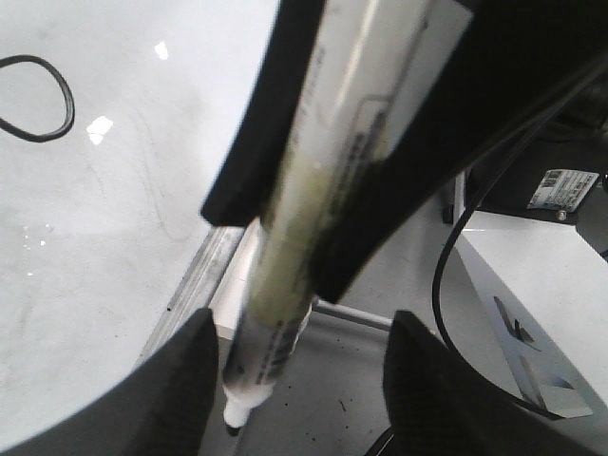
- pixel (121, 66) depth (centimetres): 27
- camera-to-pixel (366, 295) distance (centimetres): 127
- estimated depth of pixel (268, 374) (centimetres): 11
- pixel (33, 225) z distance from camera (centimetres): 21
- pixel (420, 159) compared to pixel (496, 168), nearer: pixel (420, 159)
